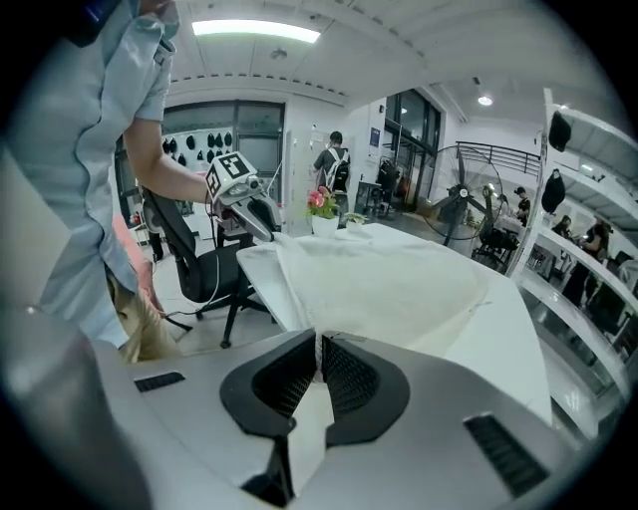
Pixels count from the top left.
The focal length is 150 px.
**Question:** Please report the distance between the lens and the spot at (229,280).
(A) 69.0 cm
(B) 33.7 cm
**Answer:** (A)

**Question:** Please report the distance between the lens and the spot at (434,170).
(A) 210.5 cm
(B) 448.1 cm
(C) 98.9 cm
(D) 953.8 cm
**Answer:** (B)

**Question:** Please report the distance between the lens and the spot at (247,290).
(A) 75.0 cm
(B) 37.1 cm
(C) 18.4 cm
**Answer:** (A)

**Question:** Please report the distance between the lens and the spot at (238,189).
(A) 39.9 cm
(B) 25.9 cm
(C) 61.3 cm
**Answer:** (B)

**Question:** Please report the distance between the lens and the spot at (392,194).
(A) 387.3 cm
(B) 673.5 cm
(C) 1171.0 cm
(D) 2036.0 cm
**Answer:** (A)

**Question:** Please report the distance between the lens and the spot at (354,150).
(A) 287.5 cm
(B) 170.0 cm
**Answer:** (A)

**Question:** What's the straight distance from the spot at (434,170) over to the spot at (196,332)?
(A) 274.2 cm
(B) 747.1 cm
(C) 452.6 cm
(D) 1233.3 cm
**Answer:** (B)

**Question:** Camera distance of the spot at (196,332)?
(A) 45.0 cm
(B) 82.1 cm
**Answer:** (B)

